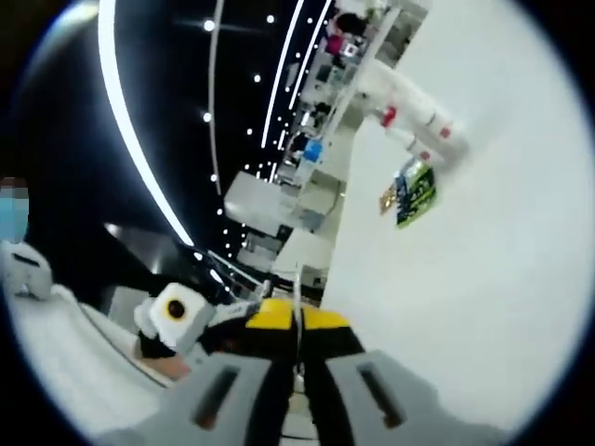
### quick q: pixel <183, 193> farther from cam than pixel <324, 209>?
no

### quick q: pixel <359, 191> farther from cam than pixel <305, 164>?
no

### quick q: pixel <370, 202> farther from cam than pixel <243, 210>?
no

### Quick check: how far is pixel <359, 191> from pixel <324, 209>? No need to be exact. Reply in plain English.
The 3D distance between pixel <359, 191> and pixel <324, 209> comes to 3.4 metres.

